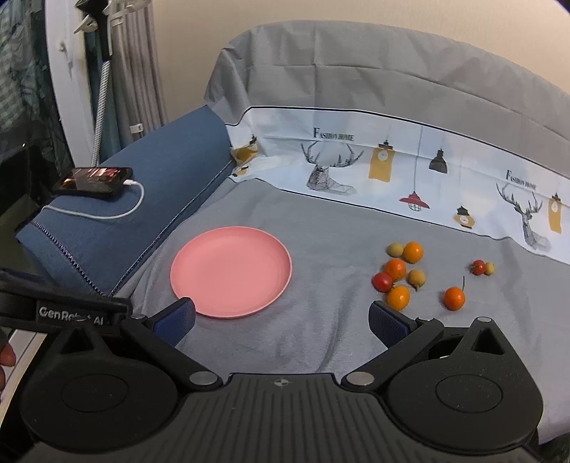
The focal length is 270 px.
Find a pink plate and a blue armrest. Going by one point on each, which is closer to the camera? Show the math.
Pink plate: at (232, 270), depth ≈ 43.0 cm
Blue armrest: at (182, 160), depth ≈ 49.9 cm
Depths: 43.0 < 49.9
Answer: pink plate
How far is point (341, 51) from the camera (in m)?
0.549
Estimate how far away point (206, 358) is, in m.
0.316
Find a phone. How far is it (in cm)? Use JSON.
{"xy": [96, 182], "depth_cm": 34.7}
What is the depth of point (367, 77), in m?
0.557
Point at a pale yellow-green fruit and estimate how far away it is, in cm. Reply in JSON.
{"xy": [394, 249], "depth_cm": 45.6}
